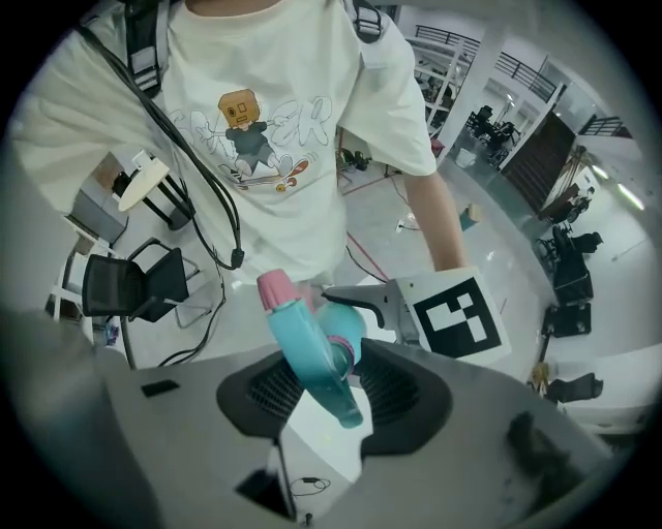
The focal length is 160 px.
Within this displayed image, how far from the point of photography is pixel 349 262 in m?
1.557

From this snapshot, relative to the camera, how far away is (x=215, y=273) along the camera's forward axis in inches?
57.49

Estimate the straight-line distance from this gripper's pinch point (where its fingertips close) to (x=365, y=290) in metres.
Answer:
0.088

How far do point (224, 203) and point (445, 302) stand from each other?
0.896 ft

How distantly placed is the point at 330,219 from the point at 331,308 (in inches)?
9.36

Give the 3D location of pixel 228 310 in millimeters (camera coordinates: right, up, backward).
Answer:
(-1056, -449, -1343)

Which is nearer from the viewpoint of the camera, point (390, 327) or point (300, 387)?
point (300, 387)

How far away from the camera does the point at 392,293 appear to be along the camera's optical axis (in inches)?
6.28

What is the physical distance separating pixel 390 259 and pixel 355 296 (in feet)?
4.998

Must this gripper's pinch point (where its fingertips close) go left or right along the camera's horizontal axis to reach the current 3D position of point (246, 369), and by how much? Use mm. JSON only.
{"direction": "left", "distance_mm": 34}

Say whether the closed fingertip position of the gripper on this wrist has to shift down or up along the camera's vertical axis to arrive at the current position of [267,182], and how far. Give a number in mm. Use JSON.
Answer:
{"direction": "up", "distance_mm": 177}

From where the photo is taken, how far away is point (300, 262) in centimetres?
38.3

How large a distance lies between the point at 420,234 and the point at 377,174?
1.103 meters

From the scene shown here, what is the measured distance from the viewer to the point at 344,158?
6.479 feet

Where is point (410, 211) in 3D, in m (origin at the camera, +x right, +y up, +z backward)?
(0.987, 0.708, -1.856)

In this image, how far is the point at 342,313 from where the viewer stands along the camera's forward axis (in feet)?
0.569

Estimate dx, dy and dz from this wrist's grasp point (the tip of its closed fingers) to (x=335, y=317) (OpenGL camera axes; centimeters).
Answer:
(0.8, -0.3, -5.6)

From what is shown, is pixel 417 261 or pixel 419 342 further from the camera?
pixel 417 261

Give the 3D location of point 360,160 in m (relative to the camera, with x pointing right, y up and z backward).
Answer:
(0.378, 1.523, -1.996)

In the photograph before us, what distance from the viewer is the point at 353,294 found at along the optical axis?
7.30 inches

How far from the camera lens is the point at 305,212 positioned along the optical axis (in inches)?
11.34

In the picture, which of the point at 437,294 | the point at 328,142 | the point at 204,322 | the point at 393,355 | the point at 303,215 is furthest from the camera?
the point at 204,322

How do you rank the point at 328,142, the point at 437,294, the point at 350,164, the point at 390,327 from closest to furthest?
the point at 437,294 < the point at 390,327 < the point at 328,142 < the point at 350,164

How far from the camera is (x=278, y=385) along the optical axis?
0.233 ft

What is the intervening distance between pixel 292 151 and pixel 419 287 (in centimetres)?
23.1

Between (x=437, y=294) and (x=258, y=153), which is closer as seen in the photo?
(x=437, y=294)

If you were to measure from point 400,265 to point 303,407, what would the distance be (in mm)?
1493
